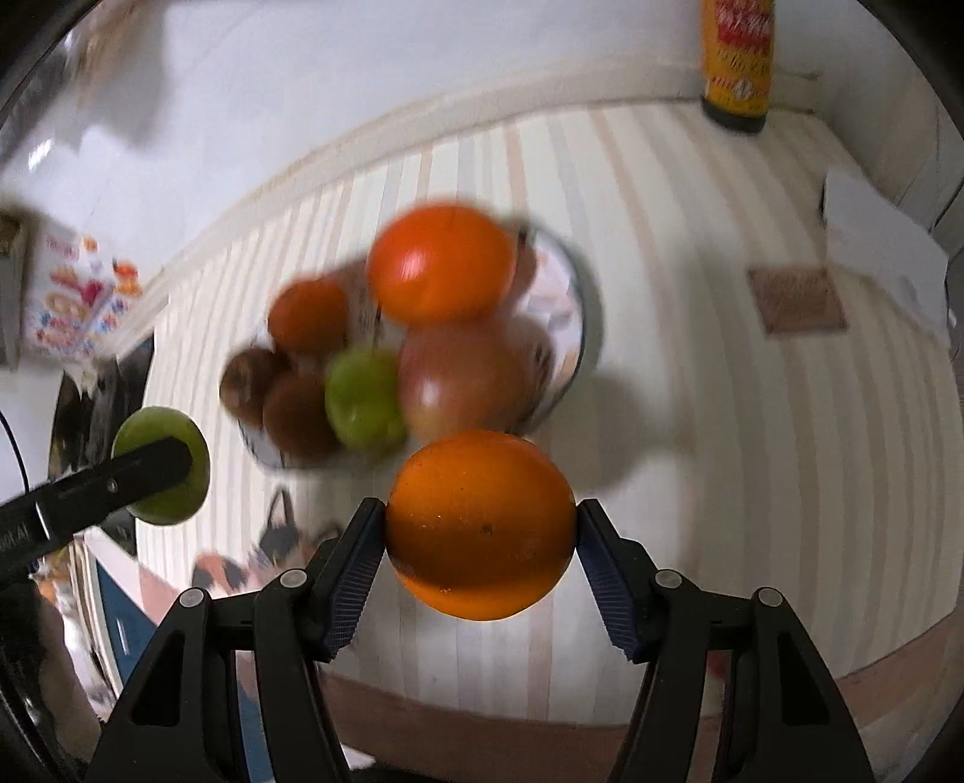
Question: Give me the width of the orange at pixel (480,517), please. Answer in inches.
Answer: approx. 2.1 in

Question: Tell me which of the brown plaque at pixel (791,300) and the orange at pixel (480,517) is more distant from the lens.
Answer: the brown plaque

Question: Estimate the distance that separates the orange at pixel (480,517) and the brown plaque at pixel (791,300). Answer in inches.
Answer: approx. 9.0 in

